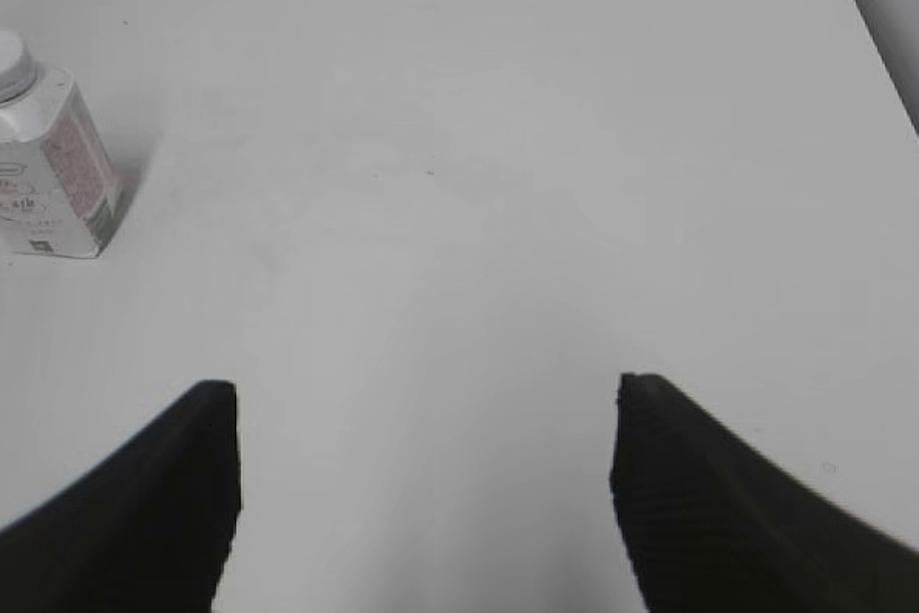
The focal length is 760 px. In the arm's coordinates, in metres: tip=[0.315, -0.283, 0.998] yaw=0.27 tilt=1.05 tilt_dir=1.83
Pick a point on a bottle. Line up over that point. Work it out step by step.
Bottle: pixel (17, 128)
Going straight down, the gripper lands: below the image
Offset right in the image ~ -0.189 m
Offset up in the image ~ 0.221 m
Image right, in the arm's axes = (cos(yaw), sin(yaw)) = (cos(0.27), sin(0.27)) = (0.964, 0.267)
Image up, in the arm's axes = (-sin(yaw), cos(yaw)) = (-0.267, 0.964)
Move = offset right * image right + offset up * image up = -0.189 * (0.964, 0.267) + 0.221 * (-0.267, 0.964) = (-0.241, 0.163) m
New position = tip + move = (0.315, -0.283) + (-0.241, 0.163) = (0.074, -0.120) m
Length of the move = sqrt((-0.241)**2 + 0.163**2) = 0.291 m
Lined up before moving (within 0.02 m)? 0.291 >= 0.02, so no
